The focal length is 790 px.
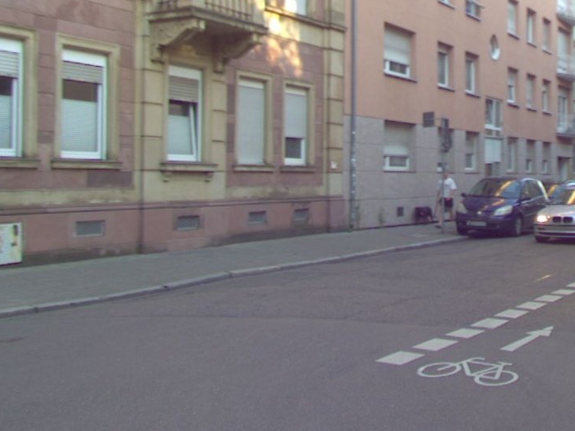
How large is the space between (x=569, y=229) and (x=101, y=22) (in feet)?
37.3

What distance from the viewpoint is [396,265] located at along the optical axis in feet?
47.1

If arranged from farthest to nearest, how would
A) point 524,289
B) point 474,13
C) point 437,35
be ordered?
point 474,13 > point 437,35 > point 524,289

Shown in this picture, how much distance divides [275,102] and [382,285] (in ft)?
25.7

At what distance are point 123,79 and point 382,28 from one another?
9.52 m

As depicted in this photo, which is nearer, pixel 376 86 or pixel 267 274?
pixel 267 274

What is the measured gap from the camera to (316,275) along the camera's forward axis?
43.7 ft

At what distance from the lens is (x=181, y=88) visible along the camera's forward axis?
1587cm

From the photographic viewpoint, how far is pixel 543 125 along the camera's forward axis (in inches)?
1329

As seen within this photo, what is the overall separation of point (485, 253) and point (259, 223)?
5.01 meters

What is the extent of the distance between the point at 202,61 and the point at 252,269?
4.62 m

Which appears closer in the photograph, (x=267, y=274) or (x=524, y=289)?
(x=524, y=289)

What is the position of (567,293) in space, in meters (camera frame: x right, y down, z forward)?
(3.91, 1.09, 10.78)

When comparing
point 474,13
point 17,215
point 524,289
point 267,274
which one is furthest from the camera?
point 474,13

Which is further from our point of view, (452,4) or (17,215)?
(452,4)

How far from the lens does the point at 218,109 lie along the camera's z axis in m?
16.5

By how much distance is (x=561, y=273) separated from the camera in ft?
43.1

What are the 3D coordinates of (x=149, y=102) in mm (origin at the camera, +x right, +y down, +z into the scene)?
(-2475, -2041, 14993)

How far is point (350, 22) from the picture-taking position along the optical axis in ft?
67.6

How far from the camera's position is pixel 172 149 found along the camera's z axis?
1591 cm

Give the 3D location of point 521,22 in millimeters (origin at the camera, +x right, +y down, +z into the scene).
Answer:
(9606, -7675, 31272)

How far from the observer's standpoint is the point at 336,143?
66.1 feet

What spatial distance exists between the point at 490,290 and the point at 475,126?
17.1 m
